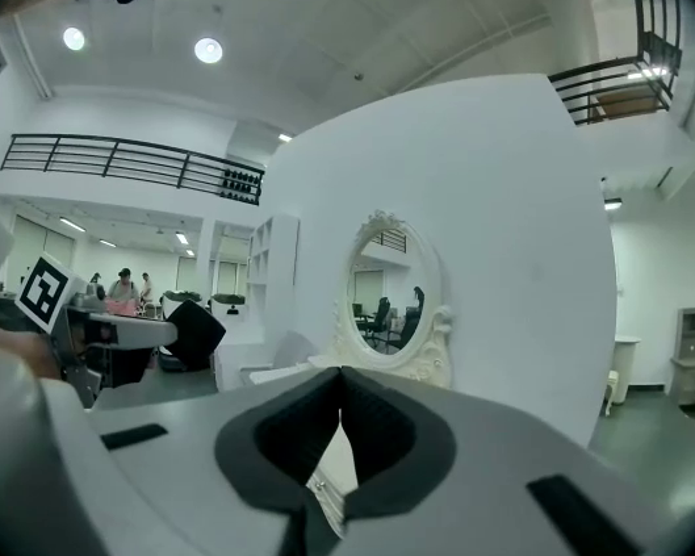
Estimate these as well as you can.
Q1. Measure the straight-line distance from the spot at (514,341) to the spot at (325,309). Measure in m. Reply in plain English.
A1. I get 1.0 metres.

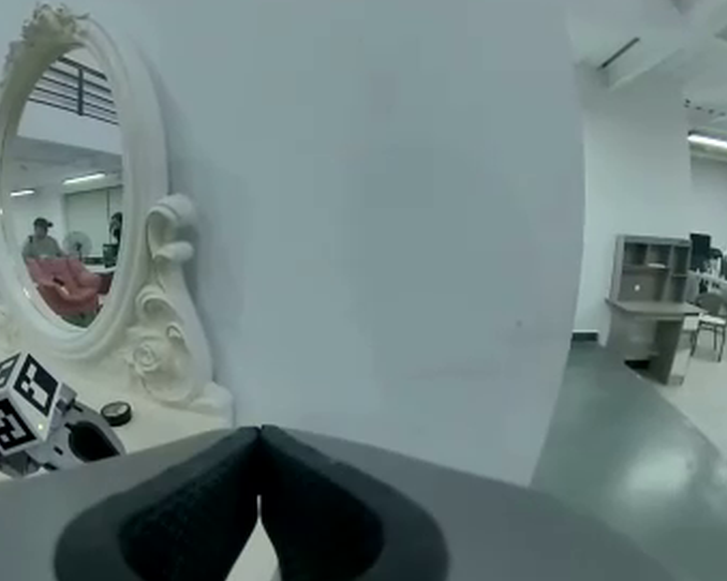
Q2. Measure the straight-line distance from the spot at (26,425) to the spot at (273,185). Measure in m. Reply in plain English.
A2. I get 0.4 metres.

